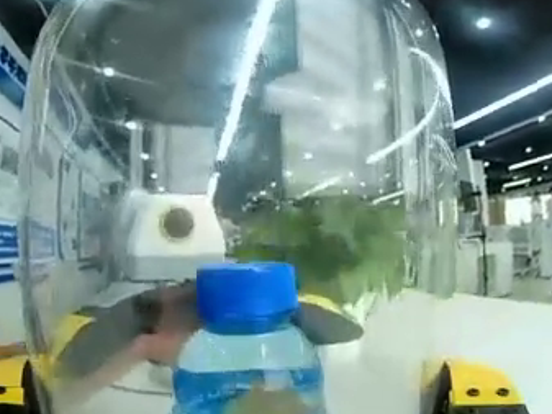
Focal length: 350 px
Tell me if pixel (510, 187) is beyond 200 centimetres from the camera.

Yes

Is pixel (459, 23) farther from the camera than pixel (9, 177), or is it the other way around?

Pixel (459, 23)

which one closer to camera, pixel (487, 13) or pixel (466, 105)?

Pixel (487, 13)

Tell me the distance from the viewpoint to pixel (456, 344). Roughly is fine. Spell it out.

Sixty-one centimetres

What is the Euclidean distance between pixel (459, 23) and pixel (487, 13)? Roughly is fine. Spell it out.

Thirty centimetres

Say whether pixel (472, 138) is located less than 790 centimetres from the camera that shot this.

Yes

